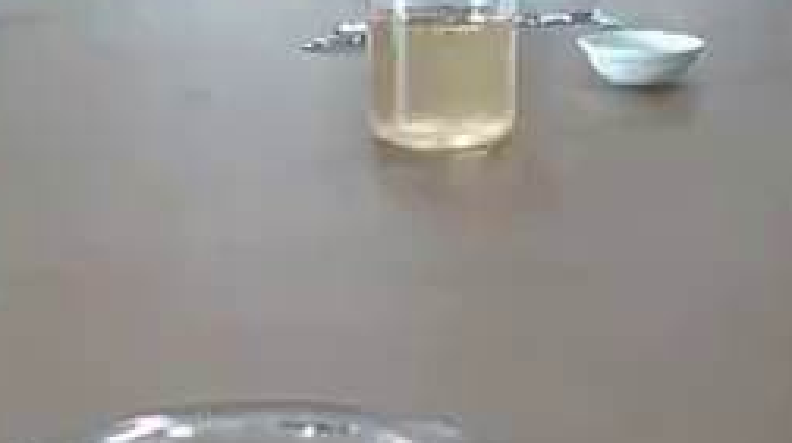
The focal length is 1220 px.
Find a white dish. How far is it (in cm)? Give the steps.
Position in the image: (630, 58)
Edges: (589, 58), (696, 58)
Size in the image = 696 - 589 = 107 px
Actual size ≈ 5.7 cm
Distance from the camera = focal length × actual size / size in the image = 1220 × 5.7 / 107 = 65.0 cm
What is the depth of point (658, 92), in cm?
66.6
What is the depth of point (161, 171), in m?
0.542
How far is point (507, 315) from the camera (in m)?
0.355
